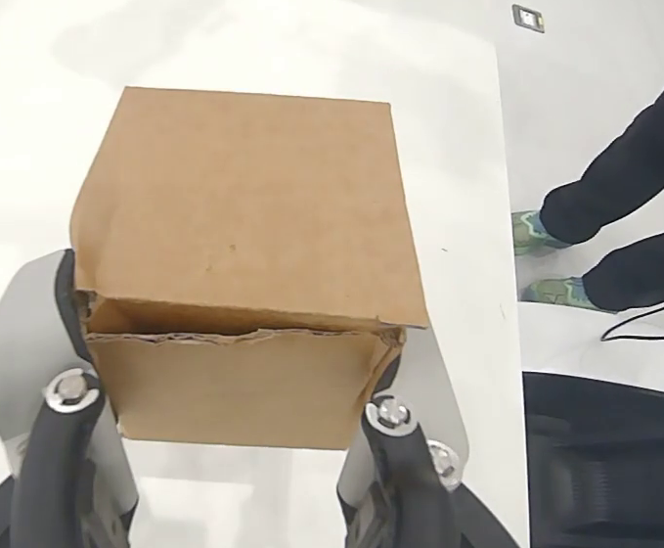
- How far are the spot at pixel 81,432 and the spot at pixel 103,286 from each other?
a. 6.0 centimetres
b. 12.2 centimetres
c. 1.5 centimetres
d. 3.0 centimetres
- d
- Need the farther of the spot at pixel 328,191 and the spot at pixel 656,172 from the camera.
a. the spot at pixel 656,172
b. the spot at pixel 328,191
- a
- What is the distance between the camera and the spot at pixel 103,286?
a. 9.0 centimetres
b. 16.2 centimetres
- a
